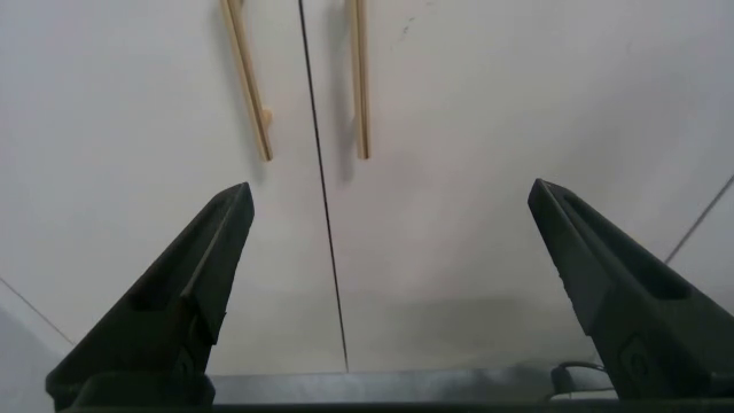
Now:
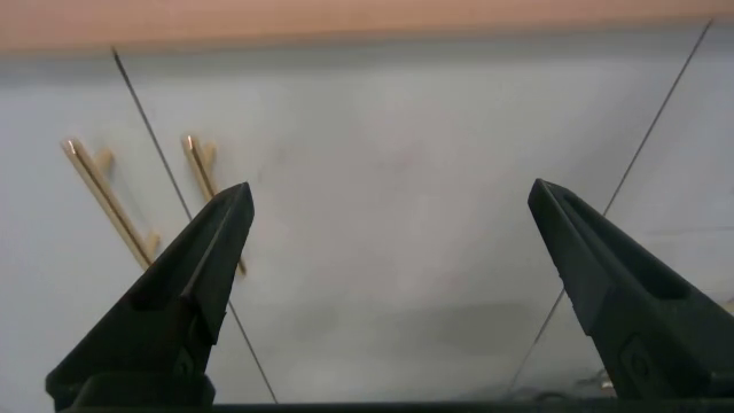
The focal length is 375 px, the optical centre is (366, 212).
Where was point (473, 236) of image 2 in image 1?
[622, 158]
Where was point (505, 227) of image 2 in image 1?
[661, 147]
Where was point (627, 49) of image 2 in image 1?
out of view
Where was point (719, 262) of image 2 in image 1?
out of view
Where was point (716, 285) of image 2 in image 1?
out of view
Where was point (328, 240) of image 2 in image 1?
[467, 152]
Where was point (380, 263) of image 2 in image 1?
[512, 189]
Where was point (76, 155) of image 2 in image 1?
out of view
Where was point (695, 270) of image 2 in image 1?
out of view
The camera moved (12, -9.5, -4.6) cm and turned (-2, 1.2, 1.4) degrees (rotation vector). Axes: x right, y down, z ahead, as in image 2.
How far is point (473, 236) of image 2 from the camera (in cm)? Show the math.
In image 1: (622, 158)
Lens distortion: small
Without the rotation = (622, 158) rotated by (2, -1.2, -1.4) degrees = (611, 139)
Shift in x = 611 − 473 = 138 px
Pixels from centre = 611 − 366 = 245 px
Depth = (focal length × move right − pixels from centre × move ahead) ÷ shift = (375 × 12 − 245 × (-4.6)) ÷ 138 = (4500 − (-1127)) ÷ 138 = 5627 ÷ 138 = 40.8 cm
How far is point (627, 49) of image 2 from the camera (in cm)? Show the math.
In image 1: out of view, so can't triangulate
Depth ≈ 26.5 cm
